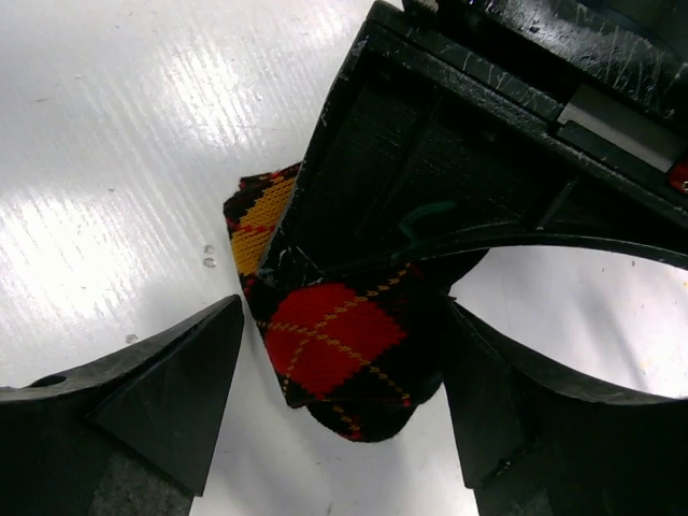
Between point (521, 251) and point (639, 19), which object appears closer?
point (639, 19)

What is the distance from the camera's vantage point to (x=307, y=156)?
11.4 centimetres

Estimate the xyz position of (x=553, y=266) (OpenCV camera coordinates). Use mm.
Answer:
(103, 5, 216)

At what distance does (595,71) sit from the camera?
0.284 ft

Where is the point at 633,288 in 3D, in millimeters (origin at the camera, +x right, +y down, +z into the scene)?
(156, 18, 233)

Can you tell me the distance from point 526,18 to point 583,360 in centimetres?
18.9

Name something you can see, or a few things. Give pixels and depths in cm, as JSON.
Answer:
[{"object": "sock", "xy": [344, 348], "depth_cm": 12.7}]

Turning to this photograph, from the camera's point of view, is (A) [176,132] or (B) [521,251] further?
(B) [521,251]

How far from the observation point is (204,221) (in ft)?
0.534

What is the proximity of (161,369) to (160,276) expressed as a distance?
0.078 m

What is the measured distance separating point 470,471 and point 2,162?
17.6cm

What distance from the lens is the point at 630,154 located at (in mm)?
93

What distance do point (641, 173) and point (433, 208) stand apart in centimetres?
4.8

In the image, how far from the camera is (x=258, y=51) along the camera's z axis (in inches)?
6.79

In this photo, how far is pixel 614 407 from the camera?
47mm

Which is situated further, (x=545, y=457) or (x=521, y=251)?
(x=521, y=251)

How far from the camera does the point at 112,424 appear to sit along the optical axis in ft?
0.229

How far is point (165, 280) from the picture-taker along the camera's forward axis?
157 mm
